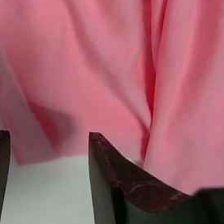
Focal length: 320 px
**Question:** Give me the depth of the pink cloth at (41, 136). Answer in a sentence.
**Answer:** The picture puts the pink cloth at (41, 136) at a depth of 174 mm.

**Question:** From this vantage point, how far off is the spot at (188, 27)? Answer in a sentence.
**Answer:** Seen from the camera, the spot at (188, 27) lies at a depth of 186 mm.

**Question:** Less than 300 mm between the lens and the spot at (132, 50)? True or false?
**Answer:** True

